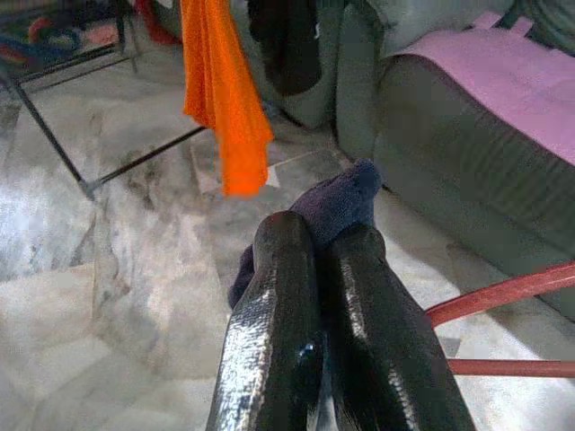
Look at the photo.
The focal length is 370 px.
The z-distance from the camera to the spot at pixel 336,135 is 121.9 centimetres.
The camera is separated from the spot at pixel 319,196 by 9.0 centimetres.
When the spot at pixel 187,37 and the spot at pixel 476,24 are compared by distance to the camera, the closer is the spot at pixel 187,37.
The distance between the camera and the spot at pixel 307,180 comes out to 112.8 centimetres.
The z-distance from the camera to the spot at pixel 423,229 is 102.1 centimetres.
